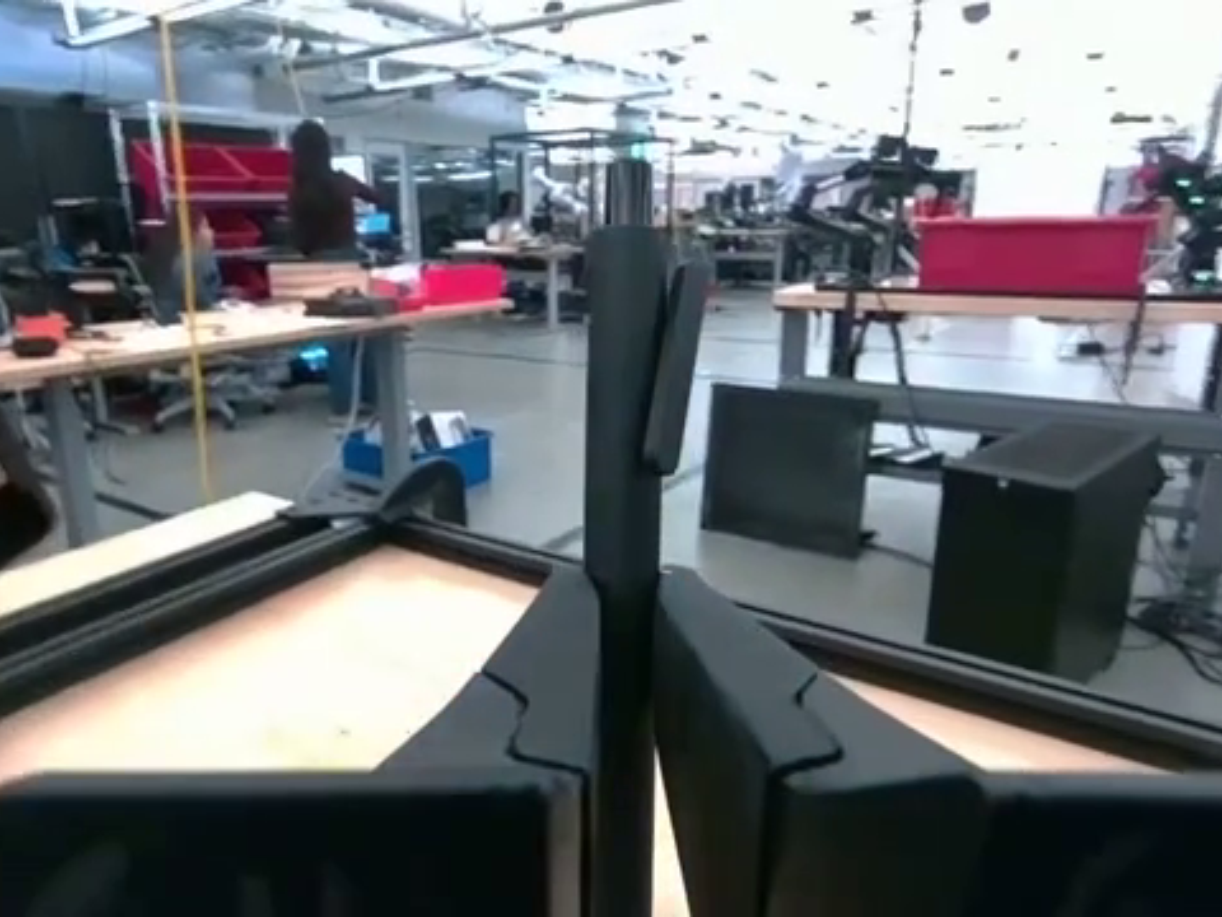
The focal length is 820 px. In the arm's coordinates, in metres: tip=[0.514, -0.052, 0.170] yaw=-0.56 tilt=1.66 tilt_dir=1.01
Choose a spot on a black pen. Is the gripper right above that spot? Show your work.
Black pen: at (622, 411)
Where the gripper would land: (614, 600)
Offset right in the picture ≈ 0.002 m
Offset up in the picture ≈ -0.003 m
Picture right, in the arm's axes = (cos(yaw), sin(yaw)) = (cos(-0.56), sin(-0.56)) = (0.847, -0.531)
Picture up, in the arm's axes = (-sin(yaw), cos(yaw)) = (0.531, 0.847)
Move = offset right * picture right + offset up * picture up = 0.002 * (0.847, -0.531) + (-0.003) * (0.531, 0.847) = (0.000, -0.004) m
Target = tip + move = (0.514, -0.052) + (0.000, -0.004) = (0.514, -0.056) m
Distance to move = sqrt(0.000^2 + (-0.004)^2) = 0.004 m
Lined up (within 0.02 m)? 0.004 < 0.02, so yes
